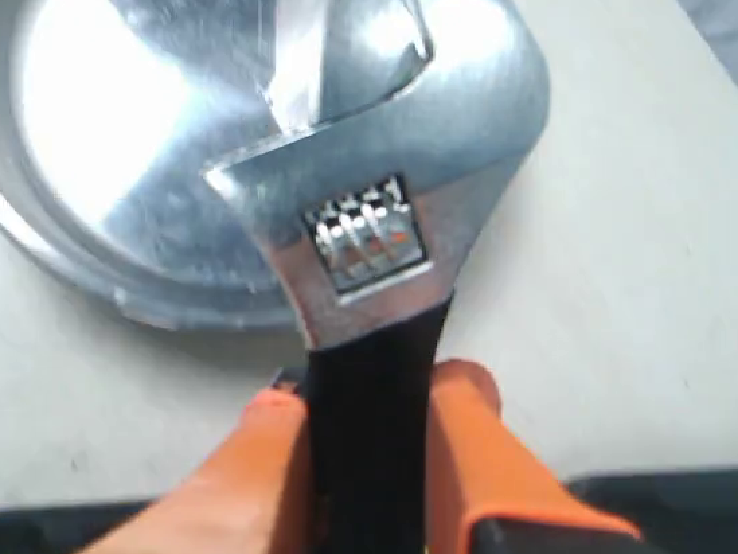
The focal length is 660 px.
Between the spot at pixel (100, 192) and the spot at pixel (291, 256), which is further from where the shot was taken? Probably the spot at pixel (100, 192).
